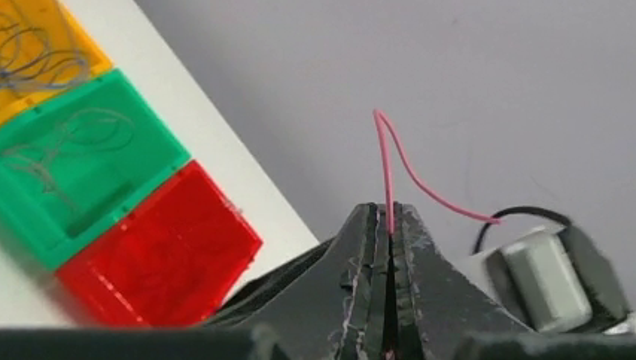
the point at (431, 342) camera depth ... 0.071 meters
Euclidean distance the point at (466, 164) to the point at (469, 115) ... 0.071 meters
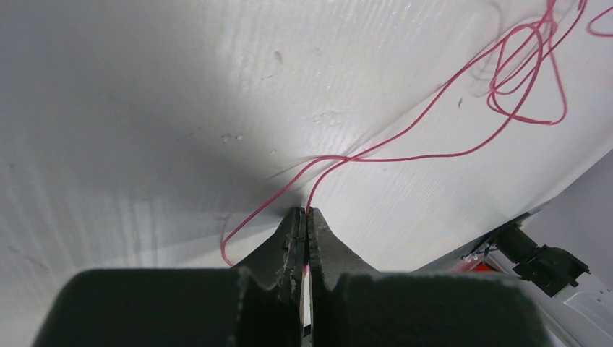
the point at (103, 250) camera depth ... 0.104 meters
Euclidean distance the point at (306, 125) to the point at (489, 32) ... 0.089 meters
